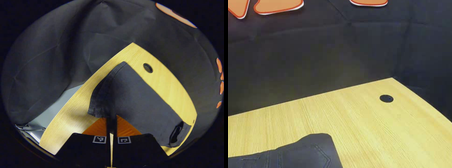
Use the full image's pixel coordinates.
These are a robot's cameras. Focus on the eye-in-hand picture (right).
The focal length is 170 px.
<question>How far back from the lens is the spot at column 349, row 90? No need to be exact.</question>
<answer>28 in.</answer>
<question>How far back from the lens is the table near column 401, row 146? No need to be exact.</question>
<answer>16 in.</answer>
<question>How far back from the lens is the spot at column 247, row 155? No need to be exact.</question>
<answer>15 in.</answer>
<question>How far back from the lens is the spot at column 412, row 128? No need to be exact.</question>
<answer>19 in.</answer>
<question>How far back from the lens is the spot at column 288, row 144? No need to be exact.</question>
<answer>16 in.</answer>
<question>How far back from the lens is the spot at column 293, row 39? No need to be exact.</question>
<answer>20 in.</answer>
